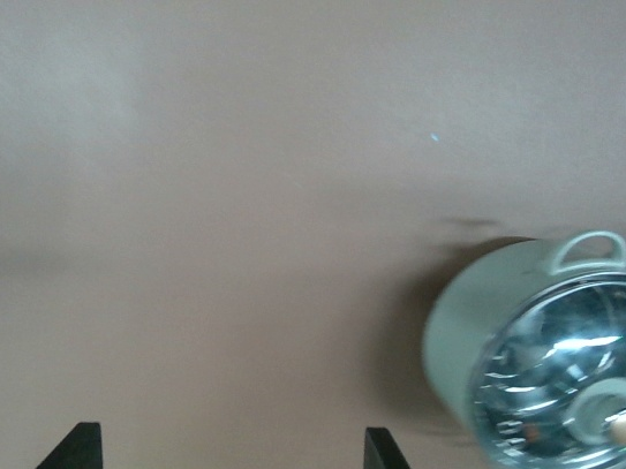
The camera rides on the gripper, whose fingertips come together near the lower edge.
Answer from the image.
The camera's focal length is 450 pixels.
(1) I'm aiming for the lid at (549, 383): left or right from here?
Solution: right
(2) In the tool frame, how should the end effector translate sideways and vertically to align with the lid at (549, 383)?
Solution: 12in to the right, 3in down
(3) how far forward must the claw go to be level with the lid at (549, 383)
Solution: 12in
